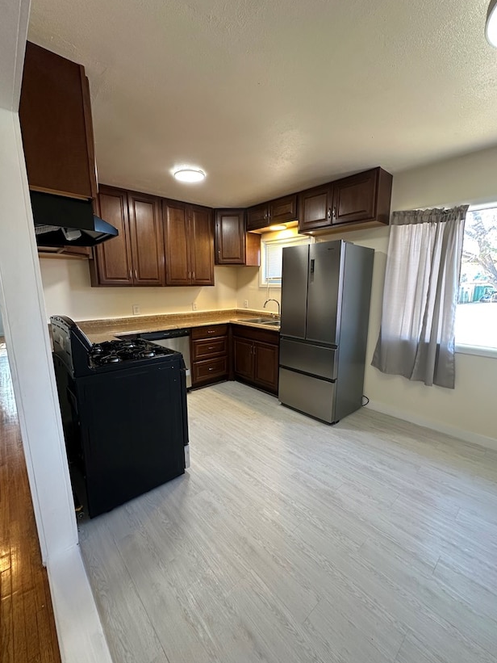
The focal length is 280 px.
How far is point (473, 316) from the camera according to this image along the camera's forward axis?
2.50 m

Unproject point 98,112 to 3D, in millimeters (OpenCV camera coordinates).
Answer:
(-928, -1353, 1746)

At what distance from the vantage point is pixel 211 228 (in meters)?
3.99

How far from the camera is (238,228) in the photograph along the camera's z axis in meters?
4.00

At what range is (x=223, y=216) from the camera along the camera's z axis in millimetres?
3976

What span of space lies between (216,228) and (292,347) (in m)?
2.13

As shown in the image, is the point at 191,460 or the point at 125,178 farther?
the point at 125,178

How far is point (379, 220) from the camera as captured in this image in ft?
8.84

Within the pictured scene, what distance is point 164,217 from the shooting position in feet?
11.6

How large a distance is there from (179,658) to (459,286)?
3.06 metres

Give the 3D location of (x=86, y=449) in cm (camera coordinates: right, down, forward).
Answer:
(-93, 68, 161)

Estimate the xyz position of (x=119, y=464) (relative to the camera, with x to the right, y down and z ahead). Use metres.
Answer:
(-0.80, 0.83, 1.74)

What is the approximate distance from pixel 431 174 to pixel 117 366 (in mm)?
3085

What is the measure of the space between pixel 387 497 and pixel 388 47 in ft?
8.13

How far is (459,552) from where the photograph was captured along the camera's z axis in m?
1.46

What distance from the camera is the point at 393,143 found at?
212cm

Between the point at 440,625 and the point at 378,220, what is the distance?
2802 millimetres

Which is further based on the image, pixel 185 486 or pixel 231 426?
pixel 231 426

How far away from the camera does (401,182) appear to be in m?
2.71

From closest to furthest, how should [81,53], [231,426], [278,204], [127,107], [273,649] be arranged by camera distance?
[273,649] < [81,53] < [127,107] < [231,426] < [278,204]

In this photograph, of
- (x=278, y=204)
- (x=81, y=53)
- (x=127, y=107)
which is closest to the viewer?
(x=81, y=53)

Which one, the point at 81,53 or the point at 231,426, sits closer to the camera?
the point at 81,53

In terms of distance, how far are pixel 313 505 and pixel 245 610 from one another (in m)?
0.73
